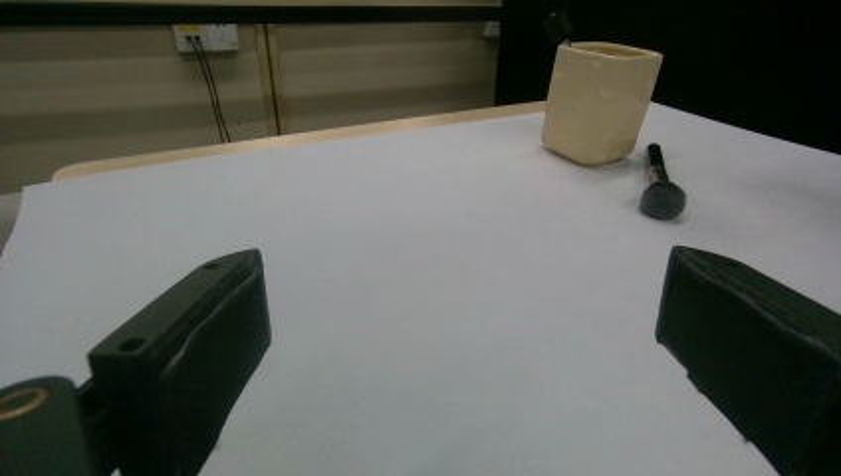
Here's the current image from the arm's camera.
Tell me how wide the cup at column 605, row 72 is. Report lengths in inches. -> 4 inches
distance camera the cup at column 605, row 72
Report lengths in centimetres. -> 39 centimetres
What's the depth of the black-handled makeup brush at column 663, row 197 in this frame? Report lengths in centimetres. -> 35 centimetres
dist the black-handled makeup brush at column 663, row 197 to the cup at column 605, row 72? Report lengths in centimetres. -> 13 centimetres
